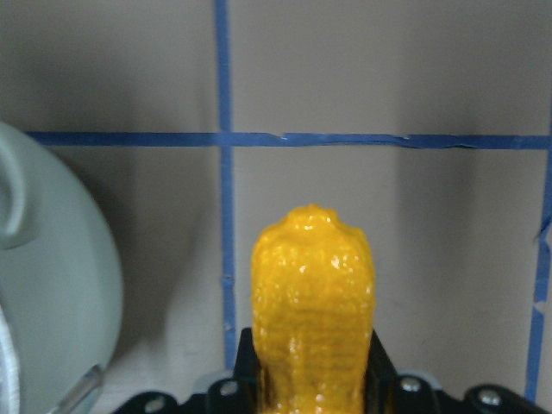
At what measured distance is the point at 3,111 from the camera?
288 mm

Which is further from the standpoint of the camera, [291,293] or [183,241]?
[183,241]

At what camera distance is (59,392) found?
0.220 meters

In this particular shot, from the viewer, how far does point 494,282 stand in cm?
29.8

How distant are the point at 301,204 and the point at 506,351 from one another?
0.643 feet

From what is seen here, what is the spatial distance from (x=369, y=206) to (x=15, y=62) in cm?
27.5

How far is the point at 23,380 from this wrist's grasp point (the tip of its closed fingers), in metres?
0.138

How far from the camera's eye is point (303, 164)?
11.37 inches

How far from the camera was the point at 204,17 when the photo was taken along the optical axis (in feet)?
0.903

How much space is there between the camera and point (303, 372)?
132mm

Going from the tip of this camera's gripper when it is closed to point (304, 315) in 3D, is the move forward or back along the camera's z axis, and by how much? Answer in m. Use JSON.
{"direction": "back", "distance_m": 0.029}

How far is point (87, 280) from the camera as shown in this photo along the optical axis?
0.795 feet

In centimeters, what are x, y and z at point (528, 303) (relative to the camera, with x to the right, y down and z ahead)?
(18.7, 7.5, 30.0)

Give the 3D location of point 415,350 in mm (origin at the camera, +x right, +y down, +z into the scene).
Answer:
(103, 113, 307)

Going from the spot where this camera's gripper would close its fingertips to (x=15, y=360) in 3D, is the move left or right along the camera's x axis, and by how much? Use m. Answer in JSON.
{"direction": "left", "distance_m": 0.132}

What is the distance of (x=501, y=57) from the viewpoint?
10.80 inches

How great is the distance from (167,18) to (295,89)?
0.101 meters

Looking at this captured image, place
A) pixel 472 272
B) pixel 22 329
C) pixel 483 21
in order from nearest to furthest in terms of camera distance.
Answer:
pixel 22 329, pixel 483 21, pixel 472 272

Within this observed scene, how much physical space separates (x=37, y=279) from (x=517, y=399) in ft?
0.679

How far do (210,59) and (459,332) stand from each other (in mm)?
274

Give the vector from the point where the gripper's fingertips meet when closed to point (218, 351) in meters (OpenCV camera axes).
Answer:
(-0.060, 0.056, 0.153)

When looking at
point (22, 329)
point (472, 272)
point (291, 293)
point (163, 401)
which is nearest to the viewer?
point (163, 401)

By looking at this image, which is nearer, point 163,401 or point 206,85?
point 163,401

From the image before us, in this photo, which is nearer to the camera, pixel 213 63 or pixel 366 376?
pixel 366 376

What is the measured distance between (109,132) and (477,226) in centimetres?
27.7

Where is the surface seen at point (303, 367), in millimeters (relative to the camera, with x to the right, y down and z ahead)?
(7, 54, 132)

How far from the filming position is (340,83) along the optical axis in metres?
0.280
